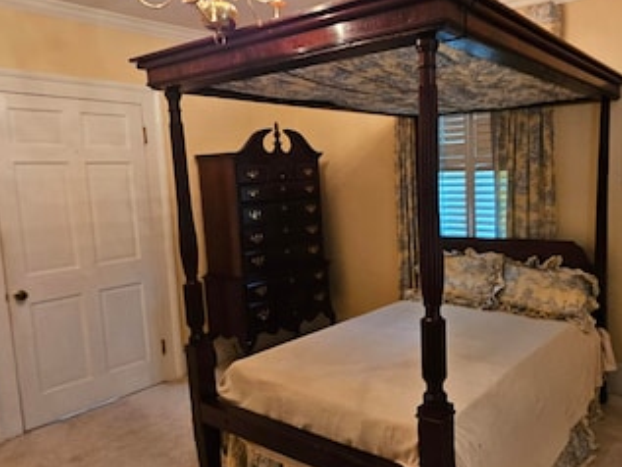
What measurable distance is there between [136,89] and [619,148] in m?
3.31

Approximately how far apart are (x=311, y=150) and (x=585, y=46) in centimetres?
224

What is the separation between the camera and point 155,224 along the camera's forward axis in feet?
13.2

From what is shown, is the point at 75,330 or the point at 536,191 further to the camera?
the point at 75,330

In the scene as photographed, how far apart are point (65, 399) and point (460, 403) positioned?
9.34ft

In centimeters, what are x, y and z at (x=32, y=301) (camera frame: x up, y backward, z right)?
(-42, -356, -165)

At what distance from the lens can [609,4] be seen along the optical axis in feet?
8.87

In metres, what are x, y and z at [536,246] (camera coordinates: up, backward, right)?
(-0.09, -3.08, 1.51)

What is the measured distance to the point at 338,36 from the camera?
5.41ft

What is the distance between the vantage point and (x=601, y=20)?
275cm

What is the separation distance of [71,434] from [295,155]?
7.69 ft

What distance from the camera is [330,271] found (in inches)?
180

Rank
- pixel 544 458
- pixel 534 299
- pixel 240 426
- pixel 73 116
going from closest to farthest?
pixel 544 458 < pixel 240 426 < pixel 534 299 < pixel 73 116

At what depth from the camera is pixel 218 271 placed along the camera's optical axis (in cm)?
406

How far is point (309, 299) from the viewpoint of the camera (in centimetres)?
418

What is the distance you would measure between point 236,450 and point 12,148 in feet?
7.46

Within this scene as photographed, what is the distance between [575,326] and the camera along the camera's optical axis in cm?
256

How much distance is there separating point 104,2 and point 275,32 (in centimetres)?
213

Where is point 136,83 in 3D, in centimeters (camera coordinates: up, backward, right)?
(106, -387, -116)

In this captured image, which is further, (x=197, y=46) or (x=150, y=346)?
(x=150, y=346)

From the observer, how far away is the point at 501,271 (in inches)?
120

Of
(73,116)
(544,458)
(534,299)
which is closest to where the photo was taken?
(544,458)

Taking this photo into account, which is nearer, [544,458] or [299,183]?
[544,458]
